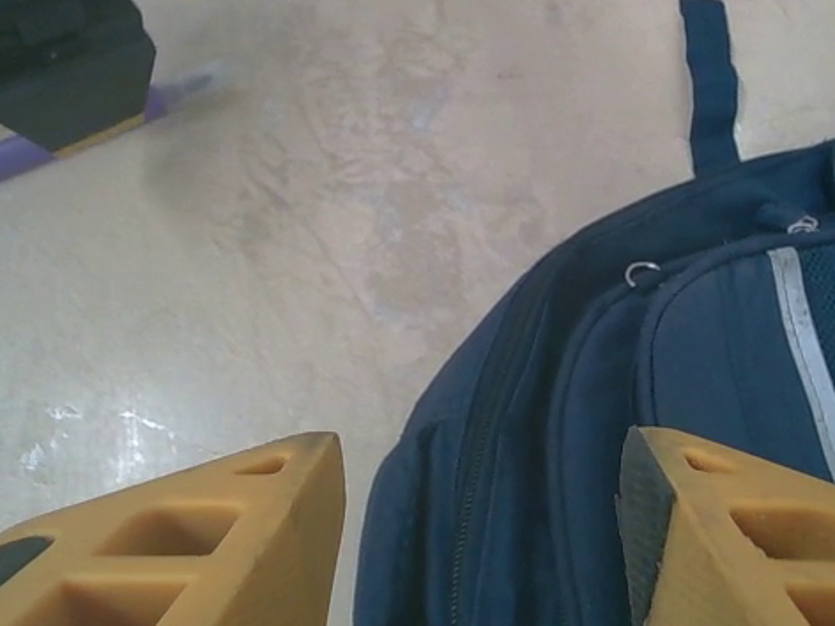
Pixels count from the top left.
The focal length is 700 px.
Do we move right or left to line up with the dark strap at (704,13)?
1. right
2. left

1

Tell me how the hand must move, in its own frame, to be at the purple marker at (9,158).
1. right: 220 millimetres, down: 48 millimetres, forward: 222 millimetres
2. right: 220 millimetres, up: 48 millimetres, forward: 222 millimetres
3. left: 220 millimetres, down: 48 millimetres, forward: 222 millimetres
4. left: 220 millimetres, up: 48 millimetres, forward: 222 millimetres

3

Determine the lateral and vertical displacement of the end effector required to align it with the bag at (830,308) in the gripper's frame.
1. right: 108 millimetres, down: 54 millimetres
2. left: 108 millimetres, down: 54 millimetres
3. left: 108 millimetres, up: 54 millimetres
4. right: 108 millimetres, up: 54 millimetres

1

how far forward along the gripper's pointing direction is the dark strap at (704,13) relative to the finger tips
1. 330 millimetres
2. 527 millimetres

1

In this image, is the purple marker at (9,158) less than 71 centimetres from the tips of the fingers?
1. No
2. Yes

2

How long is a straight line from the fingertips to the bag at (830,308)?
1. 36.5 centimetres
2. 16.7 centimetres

2

